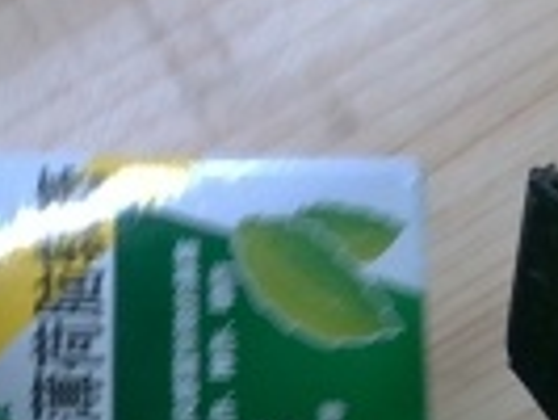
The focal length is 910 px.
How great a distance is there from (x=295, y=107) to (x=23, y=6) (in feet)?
0.164

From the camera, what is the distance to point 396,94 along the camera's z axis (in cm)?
16.0

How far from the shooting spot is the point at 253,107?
0.155 metres

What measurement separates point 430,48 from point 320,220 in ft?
0.213

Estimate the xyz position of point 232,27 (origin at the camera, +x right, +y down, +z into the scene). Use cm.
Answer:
(-0.8, -3.1, 15.6)

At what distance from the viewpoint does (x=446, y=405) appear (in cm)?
15.3

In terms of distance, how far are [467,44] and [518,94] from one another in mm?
12

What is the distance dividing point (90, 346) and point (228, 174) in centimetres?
2.5

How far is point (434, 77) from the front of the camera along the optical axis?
0.528ft

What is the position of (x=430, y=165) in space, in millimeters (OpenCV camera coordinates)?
(24, -8, 159)

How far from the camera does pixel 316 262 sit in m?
0.107

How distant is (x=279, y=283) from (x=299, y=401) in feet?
0.043

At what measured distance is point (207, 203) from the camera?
10.6 cm

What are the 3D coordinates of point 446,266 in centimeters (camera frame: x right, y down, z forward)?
(2.6, 0.9, 15.7)

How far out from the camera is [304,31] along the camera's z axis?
15.8 cm

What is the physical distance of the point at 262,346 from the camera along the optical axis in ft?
0.342

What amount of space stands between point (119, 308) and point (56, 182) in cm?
1.6

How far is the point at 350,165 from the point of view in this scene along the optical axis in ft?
0.357
